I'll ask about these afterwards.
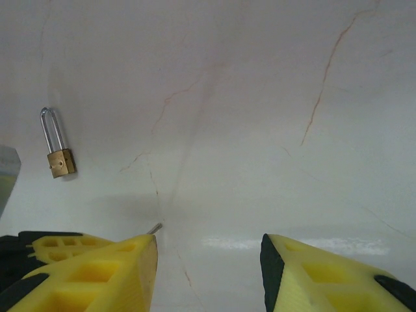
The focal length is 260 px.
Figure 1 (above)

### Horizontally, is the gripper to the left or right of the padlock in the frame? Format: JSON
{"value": "right"}

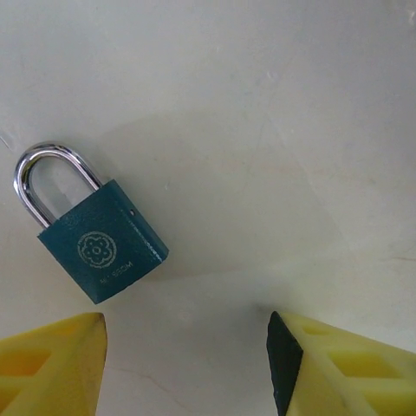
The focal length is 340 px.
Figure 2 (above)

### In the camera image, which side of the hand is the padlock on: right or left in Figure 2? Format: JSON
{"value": "left"}

